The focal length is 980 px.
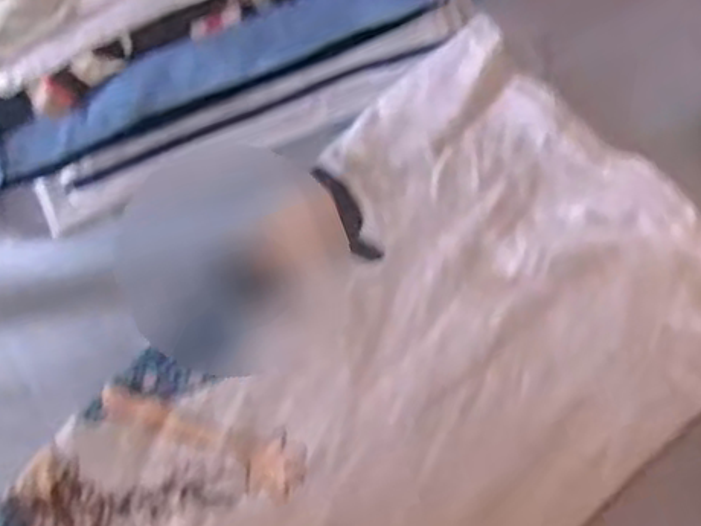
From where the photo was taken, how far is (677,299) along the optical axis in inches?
21.06

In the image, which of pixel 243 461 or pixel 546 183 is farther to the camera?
pixel 546 183

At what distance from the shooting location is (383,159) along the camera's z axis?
54.6cm

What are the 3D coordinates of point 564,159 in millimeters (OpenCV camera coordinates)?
(121, -59, 553)

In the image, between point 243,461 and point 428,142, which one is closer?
point 243,461

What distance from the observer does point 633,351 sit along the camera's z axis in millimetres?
524

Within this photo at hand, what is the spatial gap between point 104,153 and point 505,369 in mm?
235

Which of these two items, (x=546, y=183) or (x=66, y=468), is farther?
(x=546, y=183)

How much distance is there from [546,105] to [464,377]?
0.531 ft

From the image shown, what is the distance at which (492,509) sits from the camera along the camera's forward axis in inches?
19.72

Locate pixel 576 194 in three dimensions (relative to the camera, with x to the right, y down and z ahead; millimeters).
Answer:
(125, -39, 545)

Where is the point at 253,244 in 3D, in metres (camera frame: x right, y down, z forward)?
(-0.052, -0.011, 0.532)

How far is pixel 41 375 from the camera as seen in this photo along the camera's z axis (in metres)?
0.51

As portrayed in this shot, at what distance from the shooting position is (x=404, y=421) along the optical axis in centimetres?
50.8

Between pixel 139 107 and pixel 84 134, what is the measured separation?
30 mm

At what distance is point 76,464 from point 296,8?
0.25 metres

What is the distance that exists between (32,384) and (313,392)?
0.14 metres

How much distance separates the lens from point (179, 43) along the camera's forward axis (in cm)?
46.6

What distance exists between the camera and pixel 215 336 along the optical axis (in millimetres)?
532

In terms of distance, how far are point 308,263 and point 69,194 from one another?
0.13 meters

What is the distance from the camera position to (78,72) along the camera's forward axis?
455 millimetres
